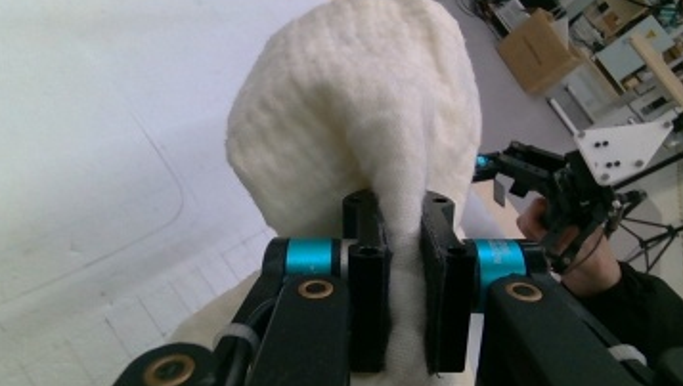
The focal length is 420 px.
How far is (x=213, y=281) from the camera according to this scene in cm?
27.1

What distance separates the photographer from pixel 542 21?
2.581m

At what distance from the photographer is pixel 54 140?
258mm

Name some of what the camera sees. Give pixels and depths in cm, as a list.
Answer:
- cloth (360, 117): 9.6 cm

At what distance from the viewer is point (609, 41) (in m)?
3.765

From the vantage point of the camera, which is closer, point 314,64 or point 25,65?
point 314,64

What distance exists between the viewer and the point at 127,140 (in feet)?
0.936

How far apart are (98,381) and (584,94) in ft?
13.677

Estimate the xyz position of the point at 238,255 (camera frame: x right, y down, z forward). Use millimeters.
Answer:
(-72, 44, 291)

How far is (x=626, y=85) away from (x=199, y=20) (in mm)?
4214

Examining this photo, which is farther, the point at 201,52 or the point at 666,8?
the point at 666,8

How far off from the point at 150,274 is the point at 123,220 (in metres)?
0.037

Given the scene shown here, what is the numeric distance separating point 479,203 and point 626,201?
18.1cm

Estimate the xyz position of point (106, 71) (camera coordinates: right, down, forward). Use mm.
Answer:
(-168, -86, 302)

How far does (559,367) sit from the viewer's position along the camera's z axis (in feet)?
0.167

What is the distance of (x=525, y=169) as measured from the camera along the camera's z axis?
40.1 cm

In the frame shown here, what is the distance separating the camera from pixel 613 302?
398 millimetres

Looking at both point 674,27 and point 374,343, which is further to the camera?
point 674,27
